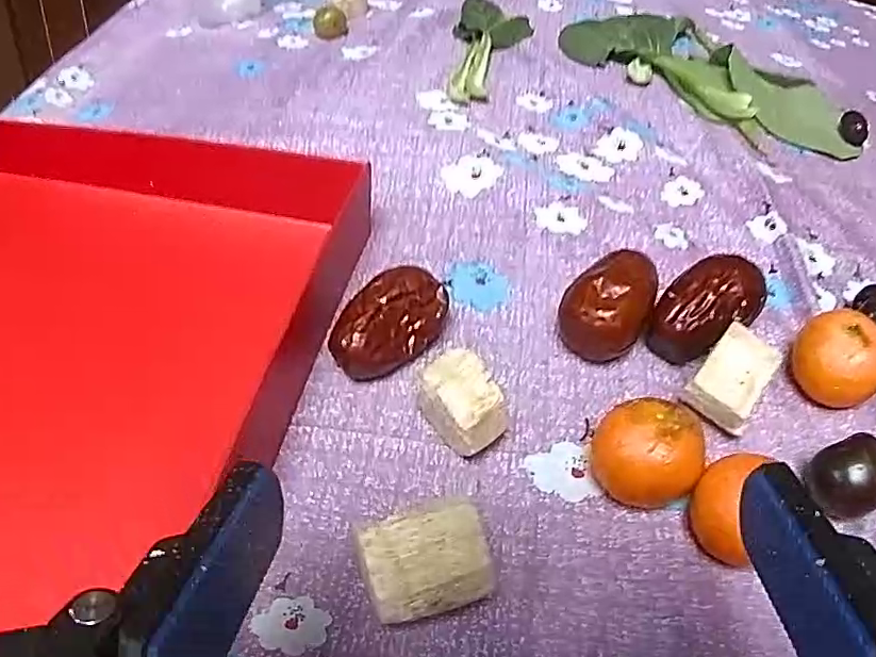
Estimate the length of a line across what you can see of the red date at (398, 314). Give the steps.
Physical size: about 4.4 cm
Endpoints: (341, 368), (437, 279)
Apparent size = sqrt((437 - 341)^2 + (368 - 279)^2) = 131 px
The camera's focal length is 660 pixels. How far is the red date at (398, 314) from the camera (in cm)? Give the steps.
Distance = focal length * physical size / apparent size = 660 * 4.4 / 131 = 22.2 cm
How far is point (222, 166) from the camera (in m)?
0.253
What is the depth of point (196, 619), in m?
0.073
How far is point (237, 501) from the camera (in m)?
0.095
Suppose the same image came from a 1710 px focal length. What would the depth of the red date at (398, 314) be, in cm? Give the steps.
Distance = focal length * physical size / apparent size = 1710 * 4.4 / 131 = 57.4 cm
